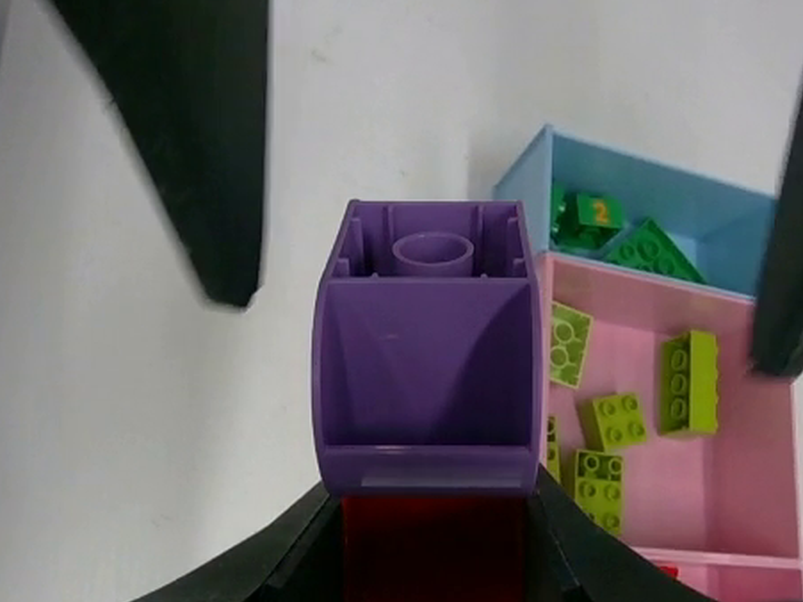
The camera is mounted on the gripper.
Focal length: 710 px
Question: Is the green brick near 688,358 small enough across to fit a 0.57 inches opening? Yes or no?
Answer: no

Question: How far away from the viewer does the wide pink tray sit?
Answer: 17.7 inches

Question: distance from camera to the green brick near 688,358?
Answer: 17.3 inches

